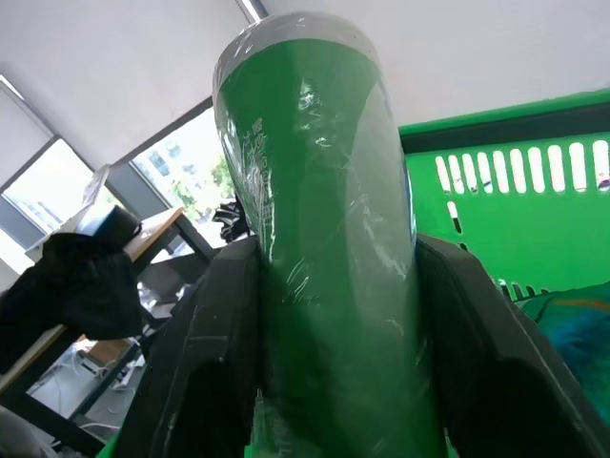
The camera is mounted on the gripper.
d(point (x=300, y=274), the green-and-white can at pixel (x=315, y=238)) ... 0.8cm
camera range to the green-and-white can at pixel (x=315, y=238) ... 7.5cm
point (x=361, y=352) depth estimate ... 7.0cm
